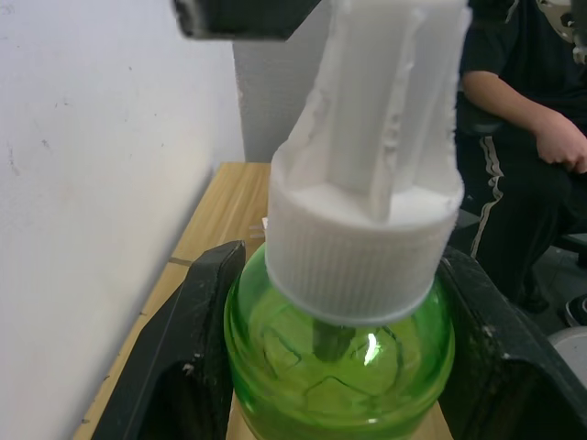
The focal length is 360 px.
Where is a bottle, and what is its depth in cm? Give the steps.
Pixel: (339, 336)
Edge pixels: (269, 215), (453, 224)
Size in pixels = √((453 − 269)² + (224 − 215)²) = 184 px
Actual size ≈ 2.9 cm
Distance from the camera = focal length × actual size / size in pixels = 360 × 2.9 / 184 = 5.7 cm
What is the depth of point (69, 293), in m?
0.272
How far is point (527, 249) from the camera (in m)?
0.853
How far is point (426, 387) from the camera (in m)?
0.063
